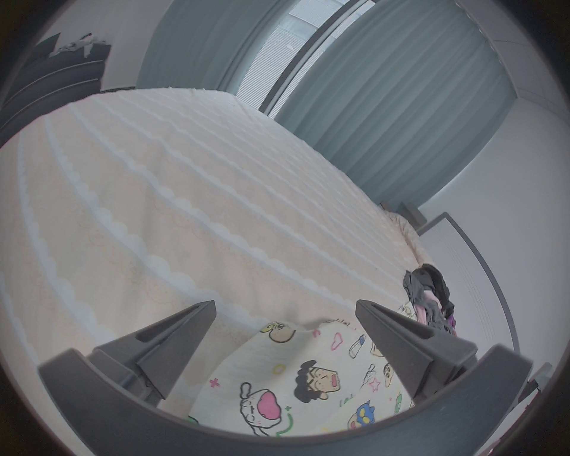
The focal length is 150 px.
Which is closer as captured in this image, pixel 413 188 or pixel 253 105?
pixel 253 105

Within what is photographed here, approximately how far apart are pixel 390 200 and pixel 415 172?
0.395 meters

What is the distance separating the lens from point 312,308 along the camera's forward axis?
186mm

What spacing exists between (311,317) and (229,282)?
0.110m

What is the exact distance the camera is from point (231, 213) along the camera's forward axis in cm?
20.6

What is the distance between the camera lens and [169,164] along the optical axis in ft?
0.616

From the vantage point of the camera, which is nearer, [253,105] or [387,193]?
[253,105]

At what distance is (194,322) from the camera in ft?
0.222

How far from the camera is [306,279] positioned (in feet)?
0.693

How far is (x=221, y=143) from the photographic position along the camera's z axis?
310 millimetres

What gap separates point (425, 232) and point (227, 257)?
5.676 feet

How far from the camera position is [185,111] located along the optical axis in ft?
1.047

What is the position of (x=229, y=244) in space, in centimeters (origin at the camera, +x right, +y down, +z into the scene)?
(-6.5, 1.9, 17.5)

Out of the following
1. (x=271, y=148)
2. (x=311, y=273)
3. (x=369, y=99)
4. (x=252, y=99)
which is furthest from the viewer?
(x=252, y=99)

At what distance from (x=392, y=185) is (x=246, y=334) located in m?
1.677

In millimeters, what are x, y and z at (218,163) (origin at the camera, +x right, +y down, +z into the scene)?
(-120, -119, 259)

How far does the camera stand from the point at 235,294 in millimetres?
142

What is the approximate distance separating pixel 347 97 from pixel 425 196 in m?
1.325

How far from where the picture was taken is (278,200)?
29.5cm

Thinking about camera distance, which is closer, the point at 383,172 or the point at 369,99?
the point at 369,99

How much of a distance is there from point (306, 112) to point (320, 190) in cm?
95.4

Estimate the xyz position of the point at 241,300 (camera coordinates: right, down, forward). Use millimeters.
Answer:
(-42, 72, 142)

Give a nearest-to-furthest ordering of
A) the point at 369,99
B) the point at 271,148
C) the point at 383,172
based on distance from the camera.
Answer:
the point at 271,148 → the point at 369,99 → the point at 383,172
